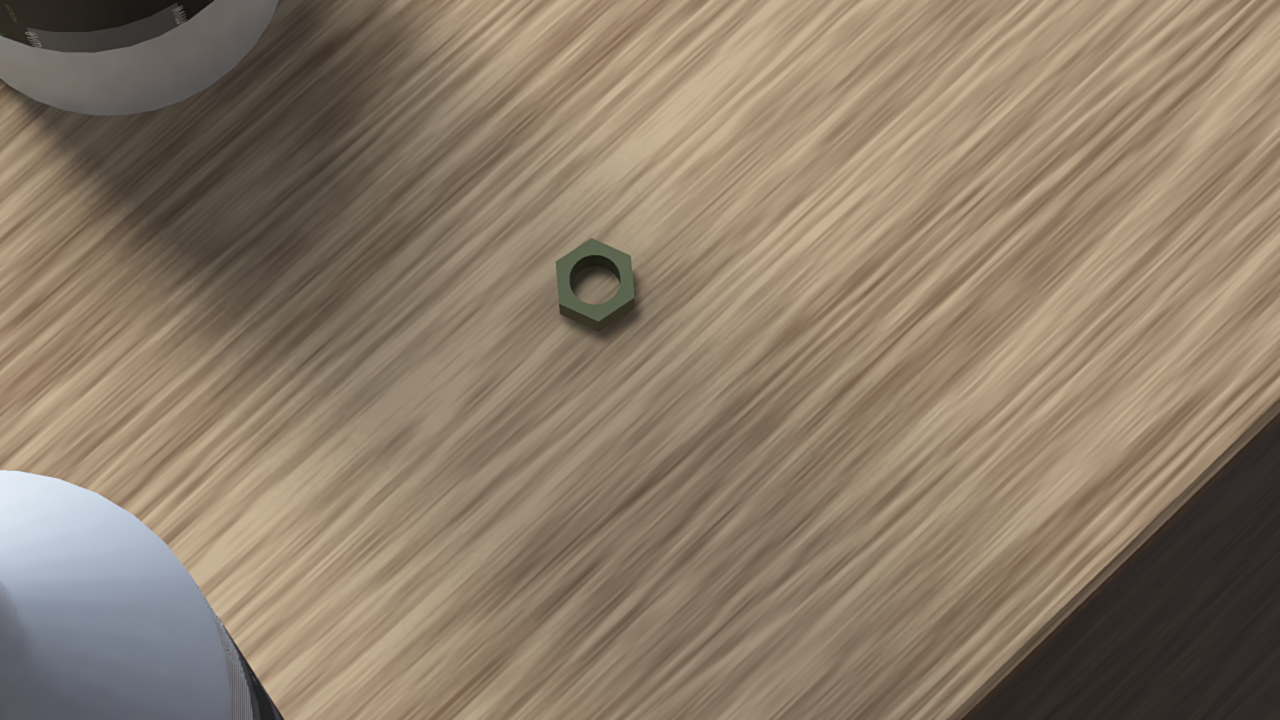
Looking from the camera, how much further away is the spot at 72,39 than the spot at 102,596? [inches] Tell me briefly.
I'd say 8 inches.
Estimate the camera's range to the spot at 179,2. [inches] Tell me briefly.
The spot at 179,2 sits about 27 inches away.
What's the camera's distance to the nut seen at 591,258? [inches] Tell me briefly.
29 inches.
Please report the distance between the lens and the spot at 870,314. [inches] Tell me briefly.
About 29 inches.
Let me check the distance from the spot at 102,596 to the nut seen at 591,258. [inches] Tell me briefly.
Close to 10 inches.
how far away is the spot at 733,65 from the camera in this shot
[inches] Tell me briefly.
29 inches from the camera.
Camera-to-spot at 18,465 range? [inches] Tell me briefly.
Somewhere near 28 inches.
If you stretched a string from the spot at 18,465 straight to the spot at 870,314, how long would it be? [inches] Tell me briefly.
It's about 7 inches.
